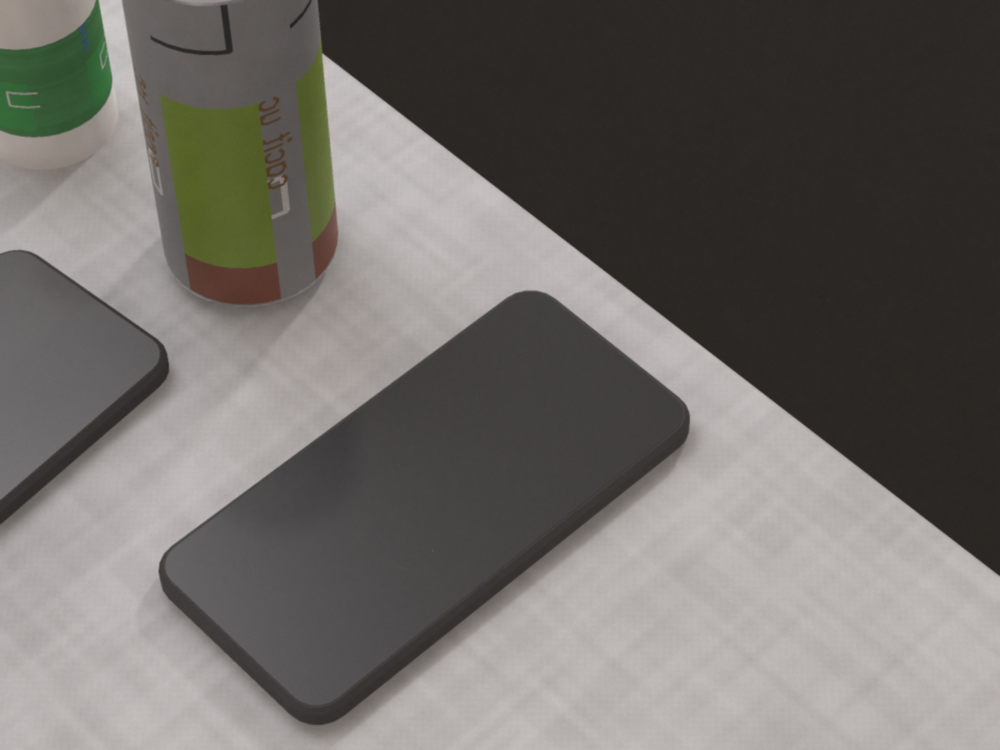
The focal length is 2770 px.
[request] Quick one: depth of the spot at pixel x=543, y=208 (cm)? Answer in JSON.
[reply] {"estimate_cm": 126.4}
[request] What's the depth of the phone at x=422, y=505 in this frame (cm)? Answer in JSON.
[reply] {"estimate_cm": 77.6}
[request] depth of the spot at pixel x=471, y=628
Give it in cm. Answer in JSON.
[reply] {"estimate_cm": 76.0}
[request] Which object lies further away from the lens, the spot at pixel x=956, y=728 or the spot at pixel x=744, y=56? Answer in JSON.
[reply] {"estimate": "spot at pixel x=744, y=56"}
